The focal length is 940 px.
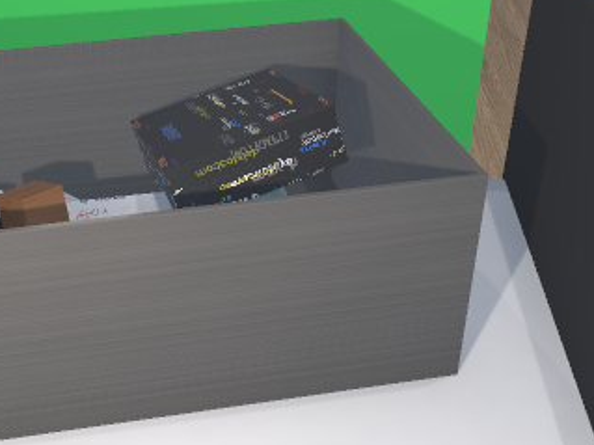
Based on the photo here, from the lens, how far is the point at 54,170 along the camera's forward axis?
1138 mm

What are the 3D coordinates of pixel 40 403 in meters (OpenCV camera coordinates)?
(-0.230, 0.162, 0.819)

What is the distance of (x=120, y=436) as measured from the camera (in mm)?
841

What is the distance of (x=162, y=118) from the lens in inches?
40.54

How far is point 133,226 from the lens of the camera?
2.463 ft

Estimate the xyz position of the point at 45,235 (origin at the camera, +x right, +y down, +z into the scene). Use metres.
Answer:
(-0.200, 0.010, 0.733)

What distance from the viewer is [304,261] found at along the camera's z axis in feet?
2.67

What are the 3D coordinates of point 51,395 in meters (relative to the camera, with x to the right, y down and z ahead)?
(-0.219, 0.155, 0.818)

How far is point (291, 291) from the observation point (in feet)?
2.72

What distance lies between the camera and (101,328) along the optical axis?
0.80m

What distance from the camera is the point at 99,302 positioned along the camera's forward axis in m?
0.78

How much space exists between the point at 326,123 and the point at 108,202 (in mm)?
239

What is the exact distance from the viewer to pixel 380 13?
151.0 cm
